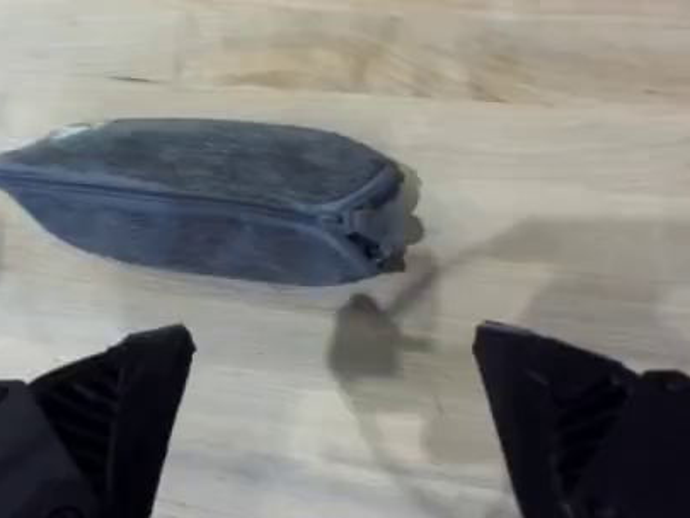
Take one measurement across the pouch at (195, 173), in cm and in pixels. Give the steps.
True size ≈ 8.5 cm
Opposite edges: (186, 270), (201, 119)
Size in the image = √((201 − 186)² + (270 − 119)²) = 152 px
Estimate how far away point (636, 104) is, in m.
0.34
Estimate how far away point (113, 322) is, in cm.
41.5
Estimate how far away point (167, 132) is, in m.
0.34
